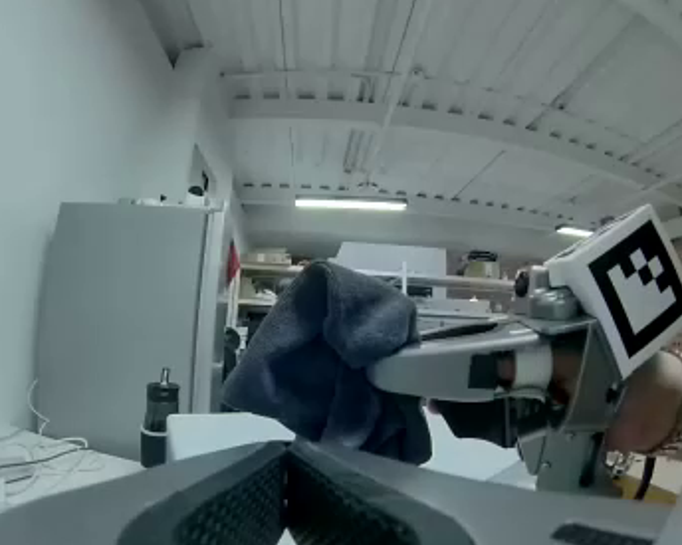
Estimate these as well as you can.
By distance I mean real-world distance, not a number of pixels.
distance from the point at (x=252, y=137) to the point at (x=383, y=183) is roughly 1.66 m
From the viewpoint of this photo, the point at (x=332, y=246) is 4.28 m away.
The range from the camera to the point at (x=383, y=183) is 3.66 m.
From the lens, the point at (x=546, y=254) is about 4.33 m away.
